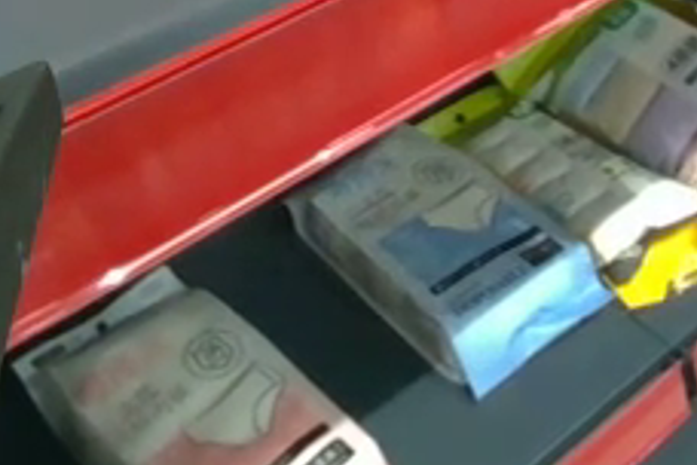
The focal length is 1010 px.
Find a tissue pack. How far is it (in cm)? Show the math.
Pixel: (444, 249)
Edge pixels: (384, 317), (511, 189)
Apparent size = √((511 − 384)² + (317 − 189)²) = 180 px
Actual size ≈ 12.8 cm
Depth = focal length × actual size ÷ apparent size = 1010 × 12.8 ÷ 180 = 71.8 cm
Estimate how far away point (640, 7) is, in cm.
81.6
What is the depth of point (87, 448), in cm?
61.9
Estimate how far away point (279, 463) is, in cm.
57.3
